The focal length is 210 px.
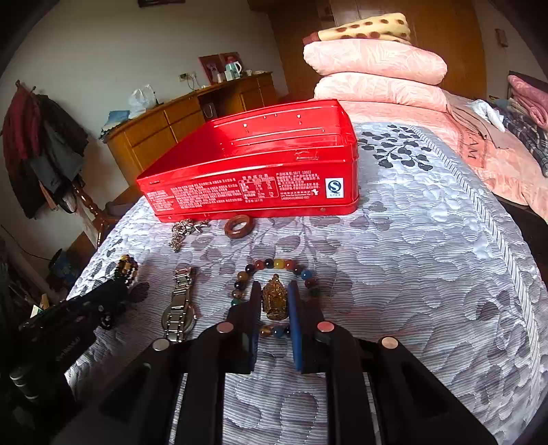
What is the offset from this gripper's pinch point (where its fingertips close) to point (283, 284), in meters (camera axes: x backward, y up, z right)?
(-0.019, 0.000, 0.006)

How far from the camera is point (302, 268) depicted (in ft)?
0.508

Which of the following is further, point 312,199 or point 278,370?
point 312,199

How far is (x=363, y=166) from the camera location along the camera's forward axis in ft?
0.794

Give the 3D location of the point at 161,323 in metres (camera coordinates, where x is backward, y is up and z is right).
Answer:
(-0.136, -0.070, -0.088)

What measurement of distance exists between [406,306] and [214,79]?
9.505ft

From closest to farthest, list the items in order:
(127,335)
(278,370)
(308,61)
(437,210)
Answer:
1. (278,370)
2. (127,335)
3. (437,210)
4. (308,61)

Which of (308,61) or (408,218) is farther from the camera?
(308,61)

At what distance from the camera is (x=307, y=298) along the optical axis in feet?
0.445

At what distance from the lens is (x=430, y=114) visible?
0.566 m

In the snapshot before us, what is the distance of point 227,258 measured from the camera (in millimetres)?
179

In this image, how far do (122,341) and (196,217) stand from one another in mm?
156

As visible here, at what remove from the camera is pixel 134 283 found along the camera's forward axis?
0.178 m

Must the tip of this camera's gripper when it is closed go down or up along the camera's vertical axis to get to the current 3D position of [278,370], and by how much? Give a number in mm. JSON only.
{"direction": "down", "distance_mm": 43}

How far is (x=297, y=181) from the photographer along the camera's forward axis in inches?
6.76

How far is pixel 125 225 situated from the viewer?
27.4cm

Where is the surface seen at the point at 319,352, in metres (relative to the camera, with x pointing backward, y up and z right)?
(-0.065, -0.042, 0.016)

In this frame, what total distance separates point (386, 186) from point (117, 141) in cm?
174.6

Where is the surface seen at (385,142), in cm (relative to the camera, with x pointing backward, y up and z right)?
(-28.5, 14.7, 18.2)

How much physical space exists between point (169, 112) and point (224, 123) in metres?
1.451

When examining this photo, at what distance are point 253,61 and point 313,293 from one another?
12.038ft

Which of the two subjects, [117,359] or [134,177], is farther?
[134,177]

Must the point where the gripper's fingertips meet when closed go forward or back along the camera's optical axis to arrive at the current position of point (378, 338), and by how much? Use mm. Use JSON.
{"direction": "back", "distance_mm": 26}

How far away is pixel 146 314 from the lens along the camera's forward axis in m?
0.149

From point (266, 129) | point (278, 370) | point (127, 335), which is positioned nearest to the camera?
point (278, 370)

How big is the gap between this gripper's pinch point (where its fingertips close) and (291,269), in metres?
0.030

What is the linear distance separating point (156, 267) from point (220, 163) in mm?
123
